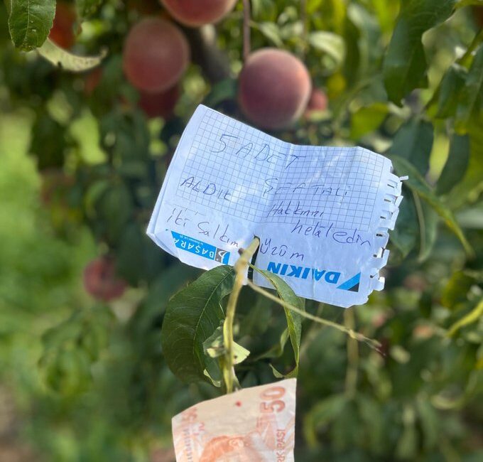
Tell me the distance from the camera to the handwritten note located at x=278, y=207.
55.1cm
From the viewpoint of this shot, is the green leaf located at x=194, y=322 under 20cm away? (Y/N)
N
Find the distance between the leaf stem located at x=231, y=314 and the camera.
47.4cm
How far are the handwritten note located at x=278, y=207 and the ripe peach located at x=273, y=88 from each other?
21.0cm
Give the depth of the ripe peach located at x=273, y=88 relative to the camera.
73.4cm
